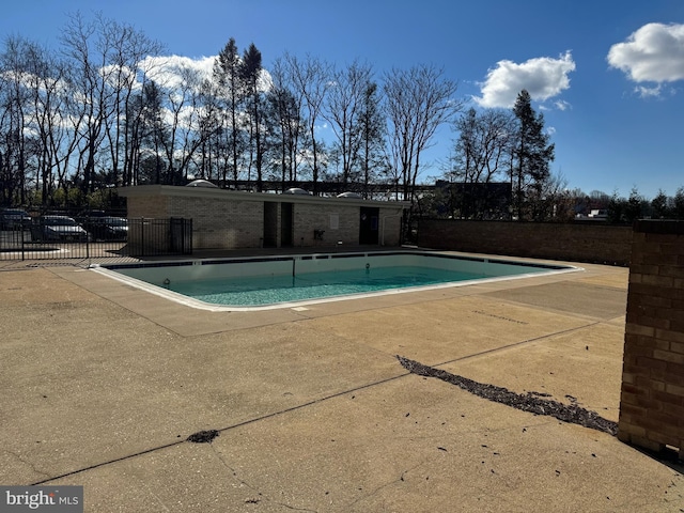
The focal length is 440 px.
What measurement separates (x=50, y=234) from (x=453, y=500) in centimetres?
2286

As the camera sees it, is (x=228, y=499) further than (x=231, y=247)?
No

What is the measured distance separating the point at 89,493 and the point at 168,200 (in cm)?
1517

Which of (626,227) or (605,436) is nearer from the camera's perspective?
(605,436)

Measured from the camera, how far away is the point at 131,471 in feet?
8.10

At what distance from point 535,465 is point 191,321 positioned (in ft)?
14.9

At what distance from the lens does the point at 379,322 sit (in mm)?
6246

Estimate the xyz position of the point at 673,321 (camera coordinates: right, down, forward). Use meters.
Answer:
(2.03, 0.40, 2.71)

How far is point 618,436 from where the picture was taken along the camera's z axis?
9.75 feet

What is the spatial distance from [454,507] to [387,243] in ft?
73.9

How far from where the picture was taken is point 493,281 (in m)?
10.7

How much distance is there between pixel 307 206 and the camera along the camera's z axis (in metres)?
20.8

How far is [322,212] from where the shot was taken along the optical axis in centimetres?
2142

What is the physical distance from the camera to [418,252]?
20.1 meters

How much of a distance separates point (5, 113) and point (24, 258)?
97.0 feet

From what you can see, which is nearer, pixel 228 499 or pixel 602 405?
pixel 228 499

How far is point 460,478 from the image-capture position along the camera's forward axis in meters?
2.48

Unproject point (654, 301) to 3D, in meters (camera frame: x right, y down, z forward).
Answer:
(1.98, 0.29, 2.80)

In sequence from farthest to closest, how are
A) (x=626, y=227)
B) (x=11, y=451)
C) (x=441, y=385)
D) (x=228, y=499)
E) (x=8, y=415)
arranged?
(x=626, y=227) > (x=441, y=385) > (x=8, y=415) > (x=11, y=451) > (x=228, y=499)

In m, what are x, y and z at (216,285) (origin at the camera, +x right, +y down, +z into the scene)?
(-3.65, 0.86, 12.88)

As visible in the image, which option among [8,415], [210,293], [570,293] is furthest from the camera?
[210,293]

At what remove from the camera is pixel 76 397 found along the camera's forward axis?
3.47m

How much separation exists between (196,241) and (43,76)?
26.9 m
